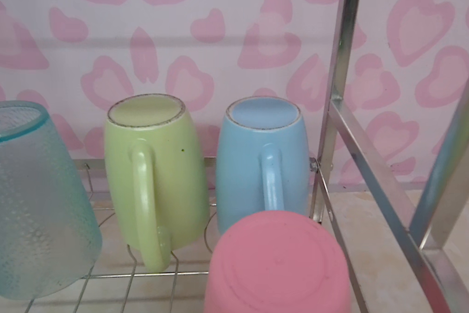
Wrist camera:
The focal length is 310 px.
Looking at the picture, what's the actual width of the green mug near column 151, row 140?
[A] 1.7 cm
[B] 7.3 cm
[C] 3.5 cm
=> [B]
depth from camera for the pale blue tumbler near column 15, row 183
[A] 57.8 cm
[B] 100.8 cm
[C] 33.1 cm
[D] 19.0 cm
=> [D]
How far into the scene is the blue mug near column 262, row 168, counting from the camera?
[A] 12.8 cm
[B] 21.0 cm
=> [B]
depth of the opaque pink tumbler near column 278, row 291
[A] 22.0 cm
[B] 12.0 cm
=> [B]
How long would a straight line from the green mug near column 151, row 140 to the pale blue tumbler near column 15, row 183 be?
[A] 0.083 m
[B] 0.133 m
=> [A]
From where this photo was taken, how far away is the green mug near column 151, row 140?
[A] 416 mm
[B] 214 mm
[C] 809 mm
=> [B]
